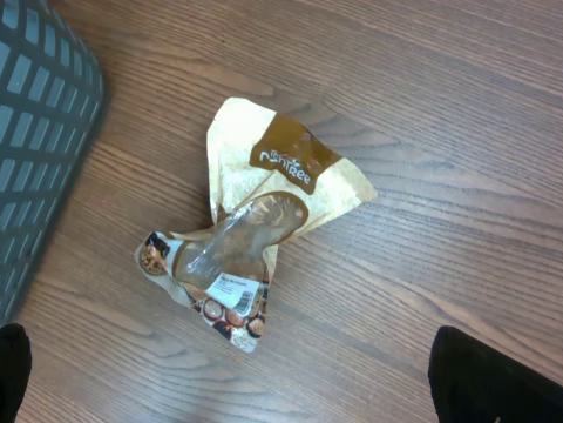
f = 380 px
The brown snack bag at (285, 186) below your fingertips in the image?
No.
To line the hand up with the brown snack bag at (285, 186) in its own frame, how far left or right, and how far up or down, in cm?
Go 5.1 cm right and 5.1 cm down.
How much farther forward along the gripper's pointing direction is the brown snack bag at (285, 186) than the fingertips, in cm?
23.3 cm or so.
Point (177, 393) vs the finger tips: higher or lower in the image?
In the image, point (177, 393) appears lower than the finger tips.
